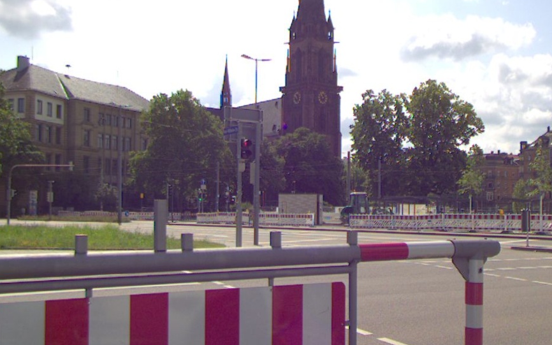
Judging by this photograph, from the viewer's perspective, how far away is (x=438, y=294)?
9340mm

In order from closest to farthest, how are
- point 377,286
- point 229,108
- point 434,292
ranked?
1. point 434,292
2. point 377,286
3. point 229,108

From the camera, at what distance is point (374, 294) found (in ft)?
30.2

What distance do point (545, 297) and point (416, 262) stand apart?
16.4 ft

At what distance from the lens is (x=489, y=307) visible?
8.38m

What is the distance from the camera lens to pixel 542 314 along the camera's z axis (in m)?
7.91

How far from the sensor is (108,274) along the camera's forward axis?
35.1 feet

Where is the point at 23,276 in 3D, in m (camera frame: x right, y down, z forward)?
(-4.25, 1.69, 10.73)

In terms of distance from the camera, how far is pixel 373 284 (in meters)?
10.3

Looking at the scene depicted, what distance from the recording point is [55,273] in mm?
11034

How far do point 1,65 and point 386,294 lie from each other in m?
60.8

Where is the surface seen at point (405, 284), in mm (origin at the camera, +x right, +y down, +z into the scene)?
(2179, 1803, 10414)

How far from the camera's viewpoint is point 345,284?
402 inches

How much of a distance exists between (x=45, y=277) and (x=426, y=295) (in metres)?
6.16

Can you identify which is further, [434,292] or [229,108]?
[229,108]

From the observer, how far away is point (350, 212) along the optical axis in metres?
46.7

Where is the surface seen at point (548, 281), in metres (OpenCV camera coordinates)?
(4.93, 1.90, 11.10)

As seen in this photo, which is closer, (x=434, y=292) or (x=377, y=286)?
(x=434, y=292)

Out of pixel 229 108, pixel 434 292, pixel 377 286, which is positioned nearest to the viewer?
pixel 434 292

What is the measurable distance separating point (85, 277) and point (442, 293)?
19.2ft

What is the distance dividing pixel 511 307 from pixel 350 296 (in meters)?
2.19

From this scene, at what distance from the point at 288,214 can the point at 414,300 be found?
144ft
